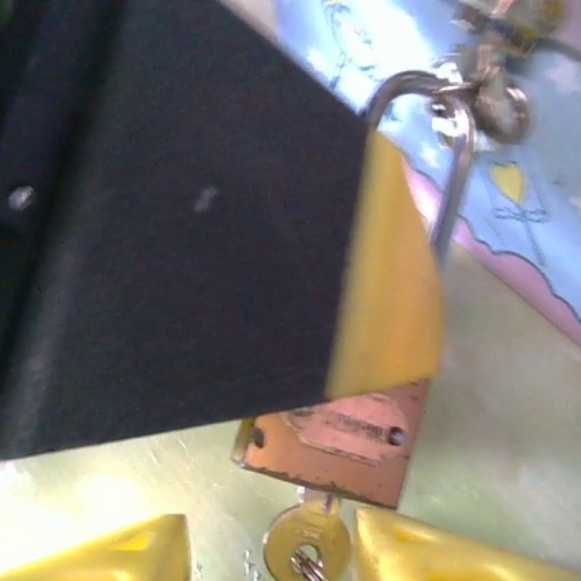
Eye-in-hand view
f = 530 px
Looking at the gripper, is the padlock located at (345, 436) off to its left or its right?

Right, no doubt.

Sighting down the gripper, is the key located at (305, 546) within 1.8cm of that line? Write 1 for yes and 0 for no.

1

